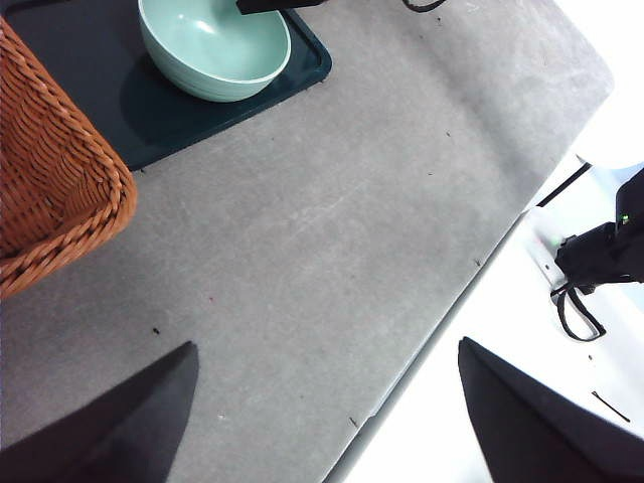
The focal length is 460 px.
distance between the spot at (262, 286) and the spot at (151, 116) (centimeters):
16.2
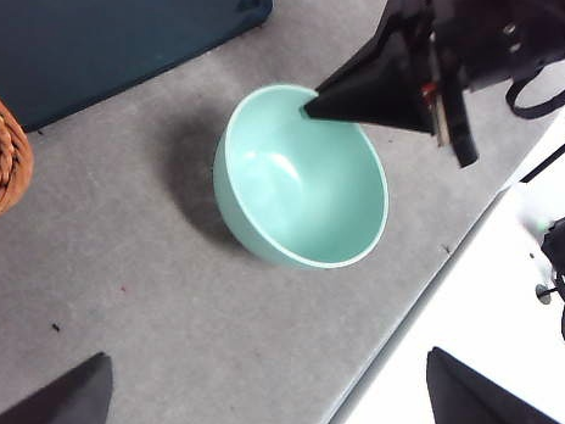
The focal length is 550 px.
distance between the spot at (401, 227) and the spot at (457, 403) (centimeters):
36.7
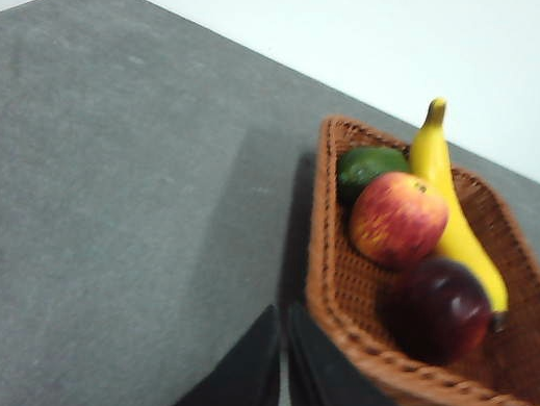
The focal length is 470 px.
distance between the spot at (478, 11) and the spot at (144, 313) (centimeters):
60.3
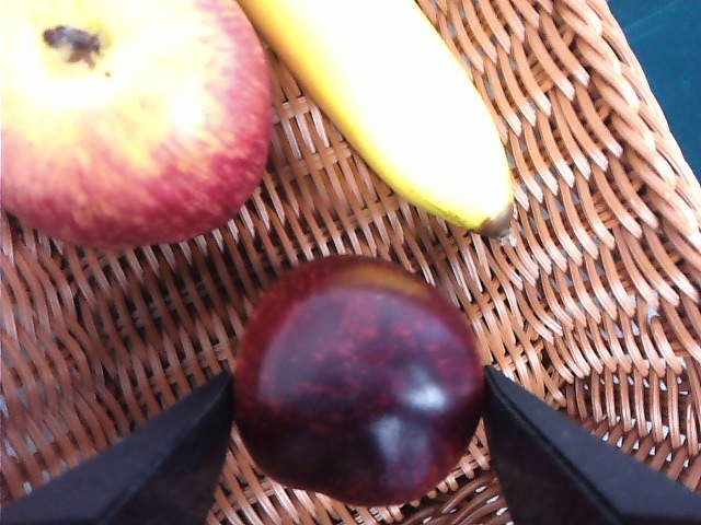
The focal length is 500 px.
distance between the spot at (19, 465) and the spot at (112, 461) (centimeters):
5.8
